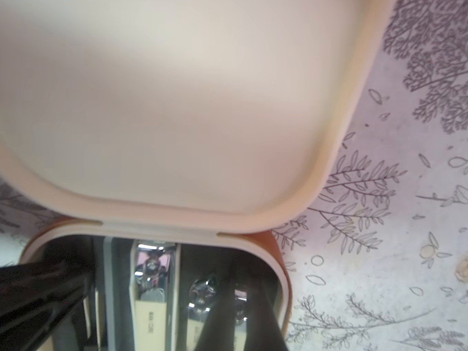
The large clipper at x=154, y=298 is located 1.4 inches from the end effector's fingertips.
